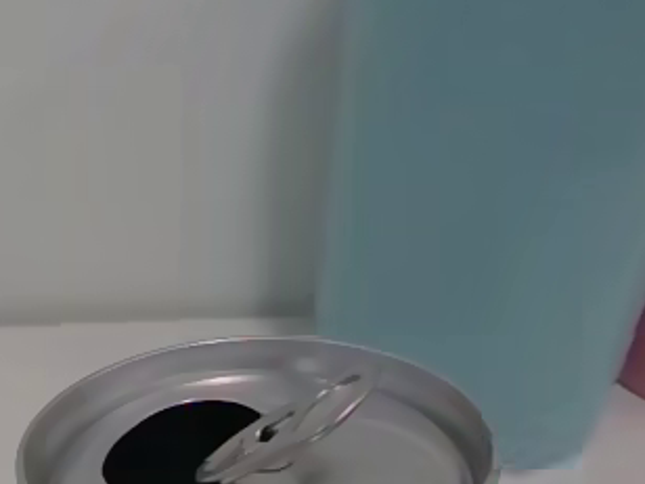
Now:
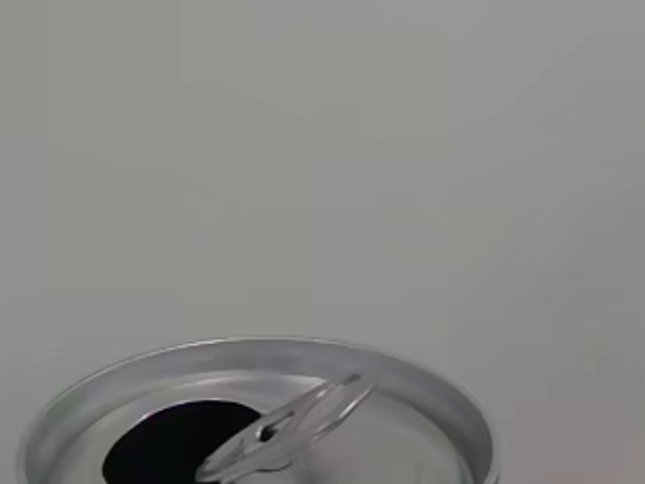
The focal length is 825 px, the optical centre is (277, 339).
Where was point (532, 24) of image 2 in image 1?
out of view
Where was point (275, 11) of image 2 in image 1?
out of view
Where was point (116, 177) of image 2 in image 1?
out of view
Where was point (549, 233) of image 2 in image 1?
out of view
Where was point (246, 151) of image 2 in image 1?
out of view
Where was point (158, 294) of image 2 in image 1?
out of view
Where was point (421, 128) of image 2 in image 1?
out of view
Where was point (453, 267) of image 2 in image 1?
out of view
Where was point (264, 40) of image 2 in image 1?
out of view
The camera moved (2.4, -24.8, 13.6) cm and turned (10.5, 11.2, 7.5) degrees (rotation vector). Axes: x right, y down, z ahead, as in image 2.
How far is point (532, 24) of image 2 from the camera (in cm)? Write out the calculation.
In image 1: out of view, so can't triangulate
Depth ≈ 28.6 cm
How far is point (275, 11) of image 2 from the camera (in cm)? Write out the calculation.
In image 1: out of view, so can't triangulate
Depth ≈ 24.4 cm
